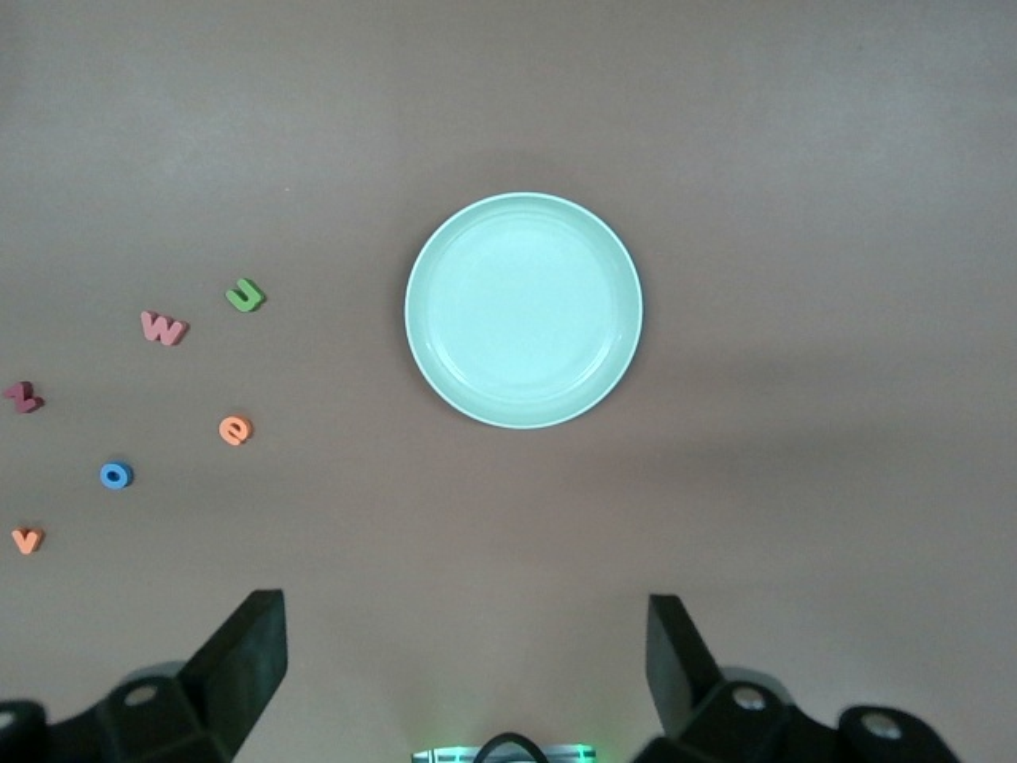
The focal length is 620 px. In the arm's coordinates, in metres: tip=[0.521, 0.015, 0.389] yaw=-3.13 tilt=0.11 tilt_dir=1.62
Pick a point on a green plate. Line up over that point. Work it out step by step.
Green plate: pixel (525, 310)
Going straight down, the gripper lands at: (493, 353)
Error right in the image ≈ 0.027 m
Error up in the image ≈ 0.038 m
Image right, in the arm's axes = (cos(yaw), sin(yaw)) = (cos(-3.13), sin(-3.13)) = (-1.000, -0.012)
Image up, in the arm's axes = (-sin(yaw), cos(yaw)) = (0.012, -1.000)
Move = error right × image right + error up × image up = 0.027 × (-1.000, -0.012) + 0.038 × (0.012, -1.000) = (-0.027, -0.038) m
Target = tip + move = (0.521, 0.015) + (-0.027, -0.038) = (0.494, -0.023) m
Length of the move = √((-0.027)² + (-0.038)²) = 0.047 m
Already lined up (within 0.02 m)? 0.047 ≥ 0.02, so no
